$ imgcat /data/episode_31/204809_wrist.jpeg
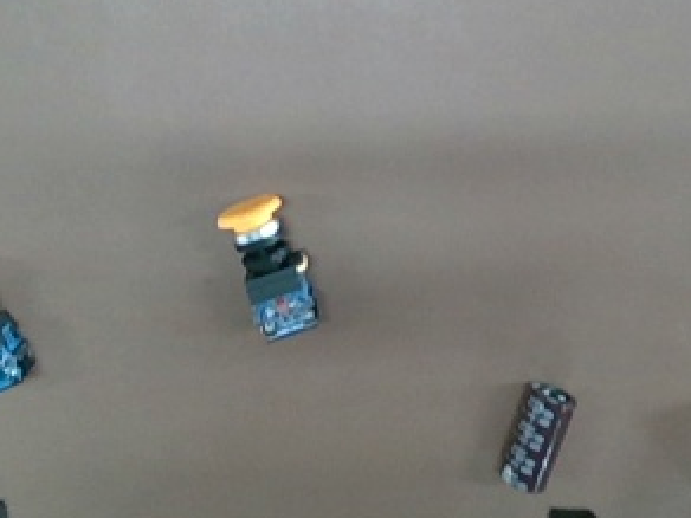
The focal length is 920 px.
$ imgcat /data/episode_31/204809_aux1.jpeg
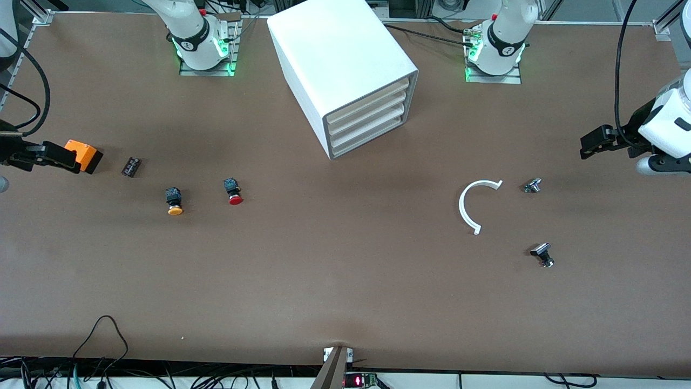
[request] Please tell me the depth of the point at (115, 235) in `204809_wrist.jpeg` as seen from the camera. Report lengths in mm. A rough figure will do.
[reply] about 553mm
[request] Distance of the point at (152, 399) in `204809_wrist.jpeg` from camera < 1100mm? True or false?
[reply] true
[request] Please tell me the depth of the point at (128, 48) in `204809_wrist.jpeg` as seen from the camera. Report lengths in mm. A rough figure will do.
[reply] about 525mm
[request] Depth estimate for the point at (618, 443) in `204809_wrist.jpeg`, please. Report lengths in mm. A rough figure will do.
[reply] about 593mm
